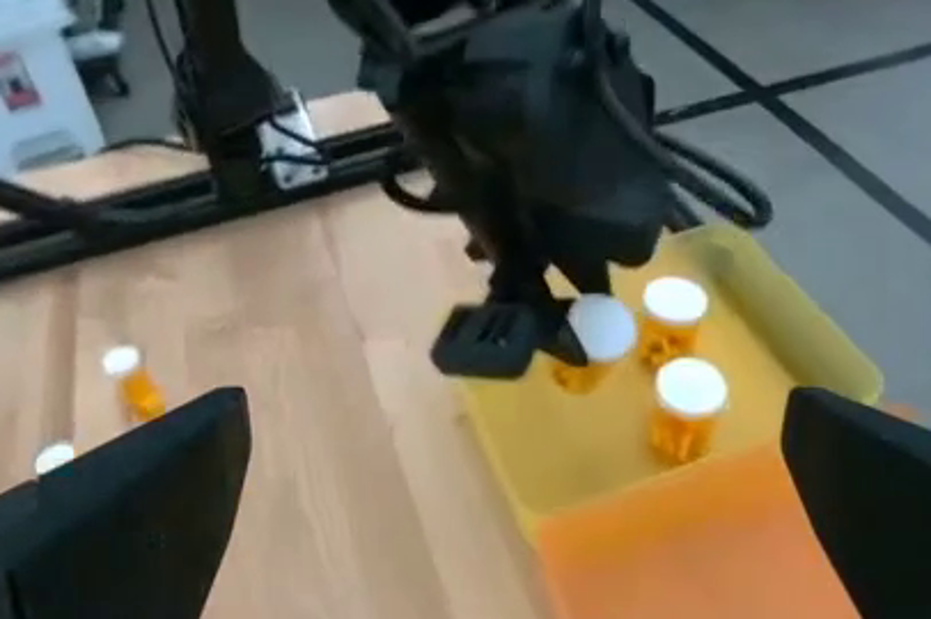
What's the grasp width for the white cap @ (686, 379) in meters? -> Close to 0.04 m.
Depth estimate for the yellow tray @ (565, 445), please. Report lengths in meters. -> Around 0.53 m.
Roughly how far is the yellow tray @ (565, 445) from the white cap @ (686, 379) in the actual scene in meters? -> Somewhere around 0.10 m.
